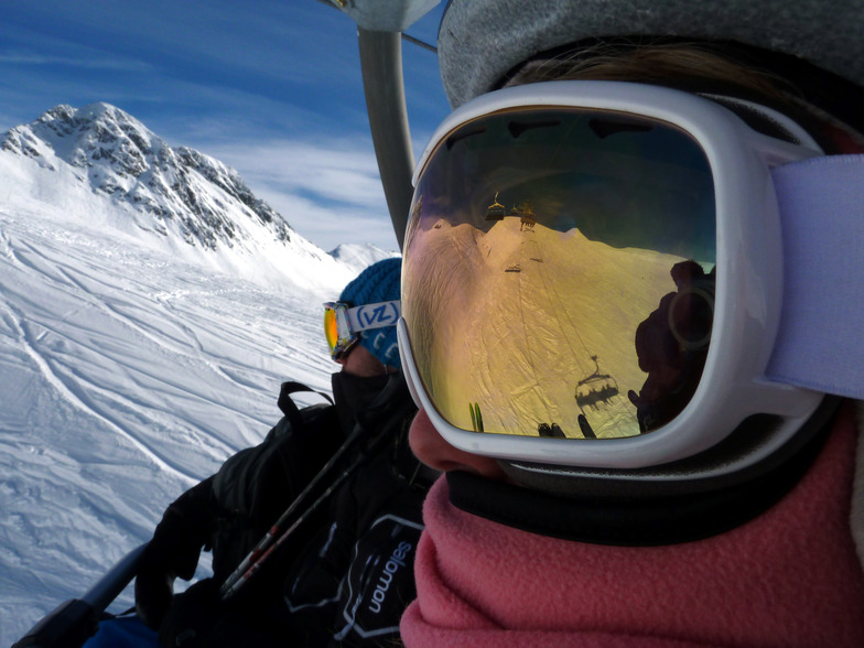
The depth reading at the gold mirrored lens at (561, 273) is 8.6 inches.
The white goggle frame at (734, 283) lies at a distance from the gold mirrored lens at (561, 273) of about 2.0 inches.
